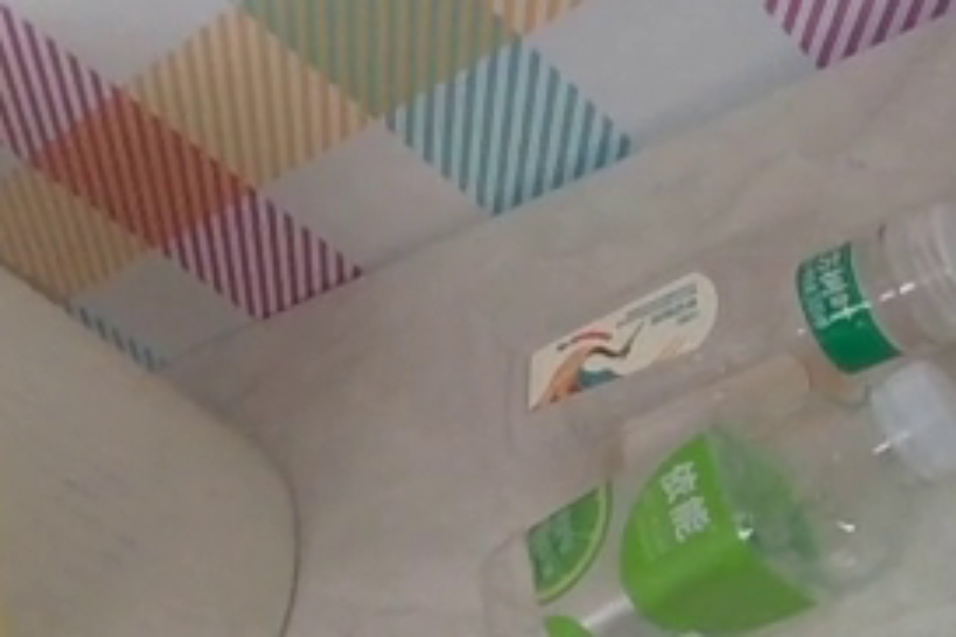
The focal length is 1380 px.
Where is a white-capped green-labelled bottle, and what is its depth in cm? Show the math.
Location: (730, 530)
Edges: (686, 443), (778, 620)
Size in pixels = sqrt((778 - 686)^2 + (620 - 443)^2) = 199 px
Physical size ≈ 6.1 cm
Depth = focal length * physical size / size in pixels = 1380 * 6.1 / 199 = 42.3 cm
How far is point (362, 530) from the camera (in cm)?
62.4
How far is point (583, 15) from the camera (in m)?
0.561
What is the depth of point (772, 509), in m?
0.418
